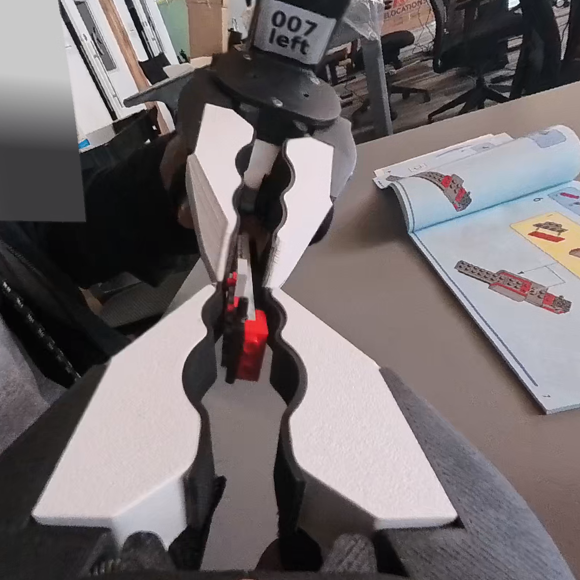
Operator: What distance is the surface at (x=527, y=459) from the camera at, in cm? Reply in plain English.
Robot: From the viewpoint of this photo, the surface at (x=527, y=459) is 17.9 centimetres away.
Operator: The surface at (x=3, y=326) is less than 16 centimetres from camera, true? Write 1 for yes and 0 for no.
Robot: 0
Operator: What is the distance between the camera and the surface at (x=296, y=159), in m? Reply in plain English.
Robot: The camera sees the surface at (x=296, y=159) at a depth of 0.203 metres.
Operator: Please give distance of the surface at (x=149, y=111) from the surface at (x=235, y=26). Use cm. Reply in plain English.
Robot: The distance of the surface at (x=149, y=111) from the surface at (x=235, y=26) is about 344.2 centimetres.
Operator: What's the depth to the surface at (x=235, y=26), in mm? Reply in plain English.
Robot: Relative to the camera, the surface at (x=235, y=26) sits at a depth of 5017 millimetres.
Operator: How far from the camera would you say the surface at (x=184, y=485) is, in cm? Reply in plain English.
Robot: The surface at (x=184, y=485) is at a depth of 6.5 centimetres.
